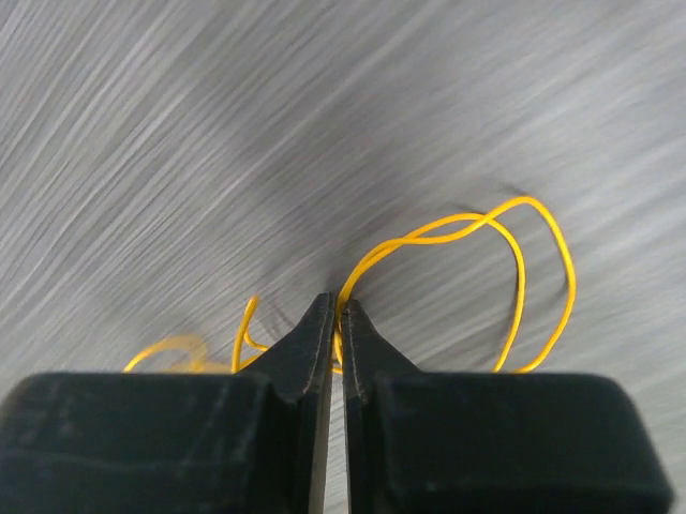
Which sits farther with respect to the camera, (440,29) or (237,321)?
(237,321)

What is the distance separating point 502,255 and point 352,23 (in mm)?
85

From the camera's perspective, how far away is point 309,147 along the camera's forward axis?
0.446 ft

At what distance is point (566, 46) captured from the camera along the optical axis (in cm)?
11.3

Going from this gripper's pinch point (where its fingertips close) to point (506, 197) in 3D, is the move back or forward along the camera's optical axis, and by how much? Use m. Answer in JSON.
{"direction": "back", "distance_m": 0.019}

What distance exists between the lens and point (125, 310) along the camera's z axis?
17.4 centimetres

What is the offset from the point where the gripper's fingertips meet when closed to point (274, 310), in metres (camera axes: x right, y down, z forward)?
(-0.024, 0.002, 0.010)

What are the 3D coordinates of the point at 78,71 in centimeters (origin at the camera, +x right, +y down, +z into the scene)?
(-9.1, -6.3, 14.2)

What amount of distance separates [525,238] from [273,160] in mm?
86

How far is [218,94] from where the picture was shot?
13.5 cm

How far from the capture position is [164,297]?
16.7 centimetres

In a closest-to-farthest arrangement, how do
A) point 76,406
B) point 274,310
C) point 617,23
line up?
point 76,406 → point 617,23 → point 274,310

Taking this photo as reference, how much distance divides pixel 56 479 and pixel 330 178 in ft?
0.39

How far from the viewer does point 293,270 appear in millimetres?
153

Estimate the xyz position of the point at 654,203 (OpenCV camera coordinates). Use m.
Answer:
(0.092, -0.016, 0.123)

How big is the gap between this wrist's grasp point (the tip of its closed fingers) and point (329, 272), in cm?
1.3

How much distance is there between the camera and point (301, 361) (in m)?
0.09

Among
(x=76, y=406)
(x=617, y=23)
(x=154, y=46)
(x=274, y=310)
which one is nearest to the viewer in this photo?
(x=76, y=406)

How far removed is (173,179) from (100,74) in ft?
0.14

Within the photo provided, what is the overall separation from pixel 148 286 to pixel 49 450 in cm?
14.8

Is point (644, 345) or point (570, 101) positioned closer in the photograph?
point (570, 101)

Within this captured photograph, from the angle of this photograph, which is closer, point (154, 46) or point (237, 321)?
point (154, 46)

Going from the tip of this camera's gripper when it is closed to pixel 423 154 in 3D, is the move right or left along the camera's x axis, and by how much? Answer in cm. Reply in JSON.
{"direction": "right", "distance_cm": 2.7}

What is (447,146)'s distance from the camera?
0.13m

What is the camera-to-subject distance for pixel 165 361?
0.18m

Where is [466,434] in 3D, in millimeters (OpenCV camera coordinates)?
(9, 14, 32)
